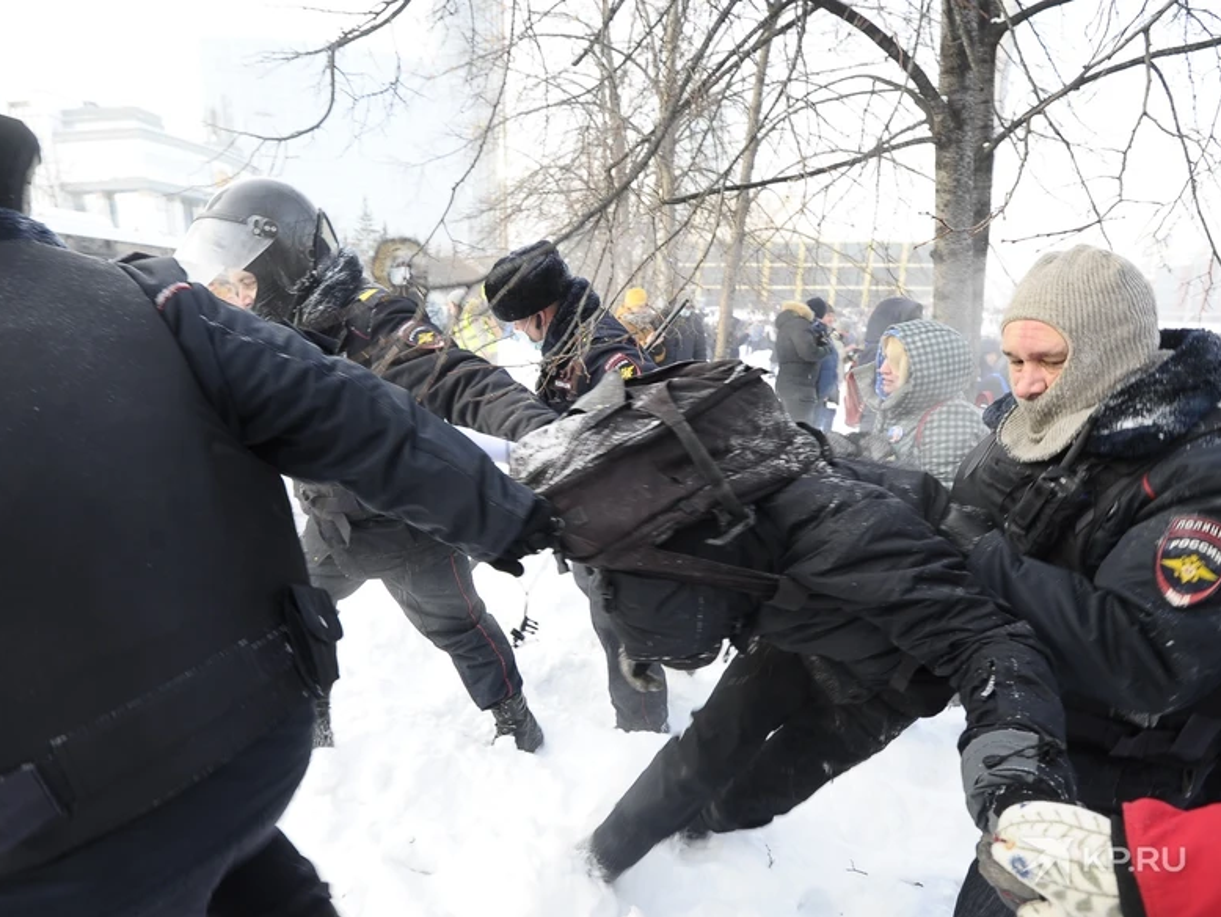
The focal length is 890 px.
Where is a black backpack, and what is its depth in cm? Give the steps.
Pixel: (667, 468)
Edge pixels: (535, 490), (818, 440)
Size in pixels = √((818 − 535)² + (490 − 440)²) = 287 px
True size ≈ 41.9 cm
Depth = focal length × true size / size in pixels = 890 × 41.9 / 287 = 129.9 cm
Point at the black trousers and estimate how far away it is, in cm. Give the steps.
Pixel: (736, 751)
Edge pixels: (592, 839), (878, 701)
Size in pixels = √((878 − 592)² + (839 − 701)²) = 318 px
True size ≈ 58.5 cm
Depth = focal length × true size / size in pixels = 890 × 58.5 / 318 = 163.7 cm
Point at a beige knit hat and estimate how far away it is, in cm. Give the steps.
Pixel: (1091, 338)
Edge pixels: (1038, 460), (1113, 253)
Size in pixels = √((1113 − 1038)² + (460 − 253)²) = 220 px
True size ≈ 33.7 cm
Depth = focal length × true size / size in pixels = 890 × 33.7 / 220 = 136.3 cm
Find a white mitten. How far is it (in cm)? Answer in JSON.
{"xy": [1060, 865], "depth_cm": 103.6}
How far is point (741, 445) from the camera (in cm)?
131.5
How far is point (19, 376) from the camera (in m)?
0.909
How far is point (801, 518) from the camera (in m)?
1.316
